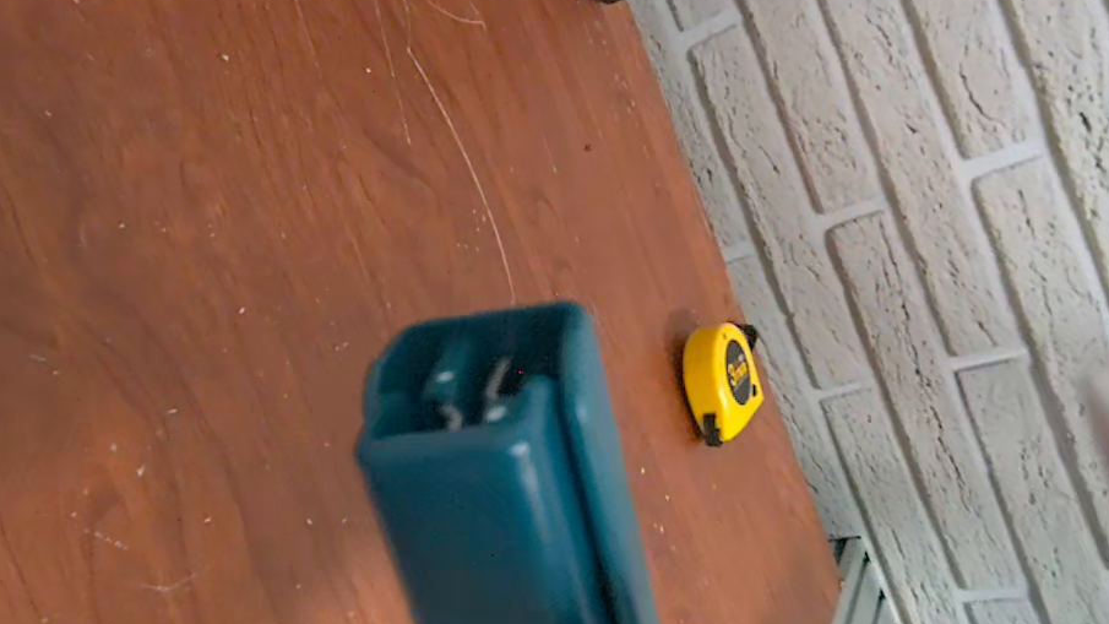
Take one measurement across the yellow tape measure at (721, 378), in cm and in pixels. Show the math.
Real size ≈ 6.0 cm
Edge pixels: (714, 326), (731, 440)
Size in the image = √((731 − 714)² + (440 − 326)²) = 115 px
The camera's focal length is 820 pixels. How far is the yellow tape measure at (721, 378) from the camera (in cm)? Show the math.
Depth = focal length × real size ÷ size in the image = 820 × 6.0 ÷ 115 = 42.8 cm
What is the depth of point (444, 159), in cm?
35.9
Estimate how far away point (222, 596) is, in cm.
22.8
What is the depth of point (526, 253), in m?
0.385
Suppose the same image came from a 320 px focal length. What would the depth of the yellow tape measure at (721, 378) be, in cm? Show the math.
Depth = focal length × real size ÷ size in the image = 320 × 6.0 ÷ 115 = 16.7 cm
